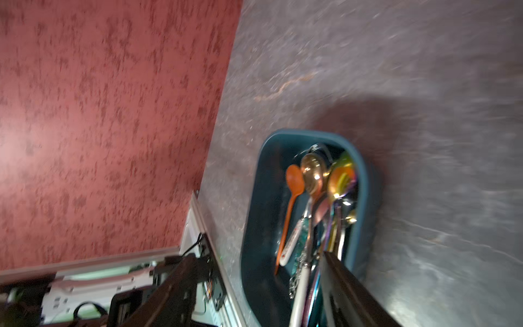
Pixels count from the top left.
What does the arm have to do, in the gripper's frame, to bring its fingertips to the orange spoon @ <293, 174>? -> right by 5.2 centimetres; down by 5.6 centimetres; forward by 18.0 centimetres
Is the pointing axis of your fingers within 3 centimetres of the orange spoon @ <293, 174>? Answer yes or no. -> no
